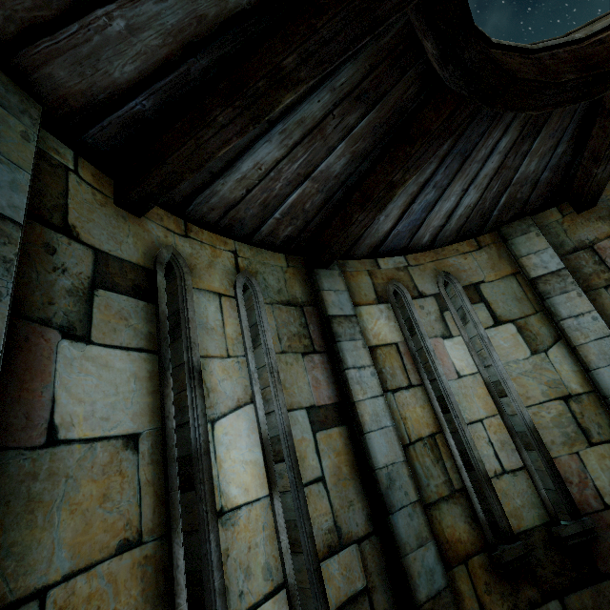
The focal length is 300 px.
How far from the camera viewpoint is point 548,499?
12.1 ft

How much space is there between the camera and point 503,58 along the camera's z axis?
98.7 inches

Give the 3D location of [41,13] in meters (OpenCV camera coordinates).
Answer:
(-1.44, -1.59, 1.67)

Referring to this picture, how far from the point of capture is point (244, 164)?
282cm

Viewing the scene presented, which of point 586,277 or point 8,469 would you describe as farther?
point 586,277

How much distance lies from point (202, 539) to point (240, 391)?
1106 mm

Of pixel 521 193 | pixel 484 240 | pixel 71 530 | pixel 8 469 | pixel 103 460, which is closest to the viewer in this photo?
pixel 8 469

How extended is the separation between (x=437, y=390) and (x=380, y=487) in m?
1.69

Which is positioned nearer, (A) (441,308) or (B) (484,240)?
(A) (441,308)

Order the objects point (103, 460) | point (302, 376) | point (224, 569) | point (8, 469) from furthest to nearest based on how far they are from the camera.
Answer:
point (302, 376) > point (224, 569) > point (103, 460) > point (8, 469)

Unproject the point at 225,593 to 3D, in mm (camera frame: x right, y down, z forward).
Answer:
(-511, 1853, 1960)

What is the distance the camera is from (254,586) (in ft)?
7.08

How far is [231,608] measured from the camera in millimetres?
1987

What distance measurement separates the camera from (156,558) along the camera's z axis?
1761mm

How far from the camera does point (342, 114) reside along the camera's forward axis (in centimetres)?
262

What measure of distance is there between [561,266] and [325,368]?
13.1 feet

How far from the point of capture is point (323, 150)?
2895 millimetres

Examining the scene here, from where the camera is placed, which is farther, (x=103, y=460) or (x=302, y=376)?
(x=302, y=376)

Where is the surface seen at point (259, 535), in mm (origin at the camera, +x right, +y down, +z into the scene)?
(-349, 1776, 2354)

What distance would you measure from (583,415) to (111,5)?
617 cm

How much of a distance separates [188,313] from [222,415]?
935mm

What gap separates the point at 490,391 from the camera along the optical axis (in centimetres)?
422

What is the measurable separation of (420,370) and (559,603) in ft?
9.06
